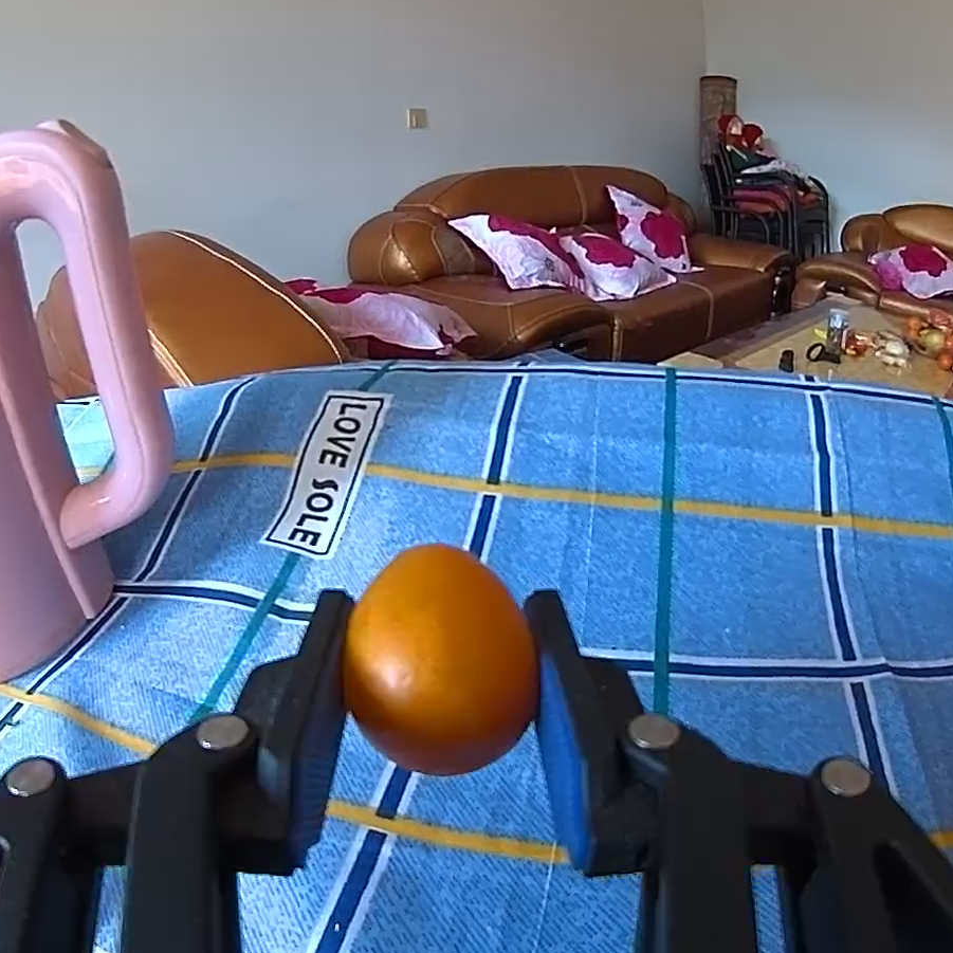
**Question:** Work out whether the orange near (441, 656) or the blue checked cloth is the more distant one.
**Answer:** blue checked cloth

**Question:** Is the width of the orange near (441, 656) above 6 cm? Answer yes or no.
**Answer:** No.

